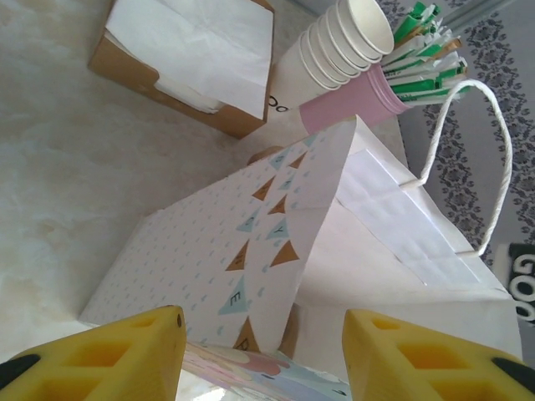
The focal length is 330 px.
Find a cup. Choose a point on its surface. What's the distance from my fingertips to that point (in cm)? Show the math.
Where the fingertips would meet: pixel (264, 323), depth ≈ 9.4 cm
Cup: pixel (333, 52), depth ≈ 39.3 cm
Ahead = object depth - fingertip depth = 39.3 - 9.4 = 29.9 cm
Right of the fingertips ≈ 8.5 cm
Down from the fingertips ≈ -21.6 cm
Straight-line distance = √(ahead² + right² + down²) = √(29.9² + 8.5² + (-21.6)²) = 37.9 cm
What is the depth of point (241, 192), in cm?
19.3
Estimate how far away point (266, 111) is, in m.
0.429
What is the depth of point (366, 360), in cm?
7.5
